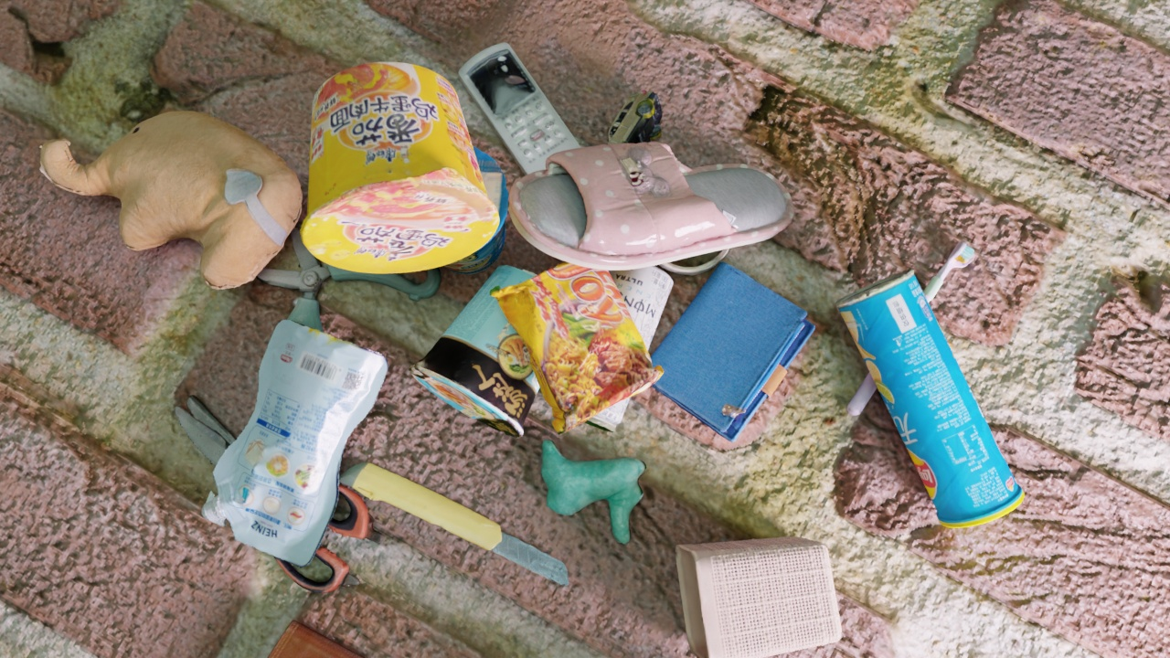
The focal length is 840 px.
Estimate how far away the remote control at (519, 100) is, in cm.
78.8
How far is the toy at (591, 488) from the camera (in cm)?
72.9
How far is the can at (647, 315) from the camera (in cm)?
73.4
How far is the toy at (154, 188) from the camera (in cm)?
74.6
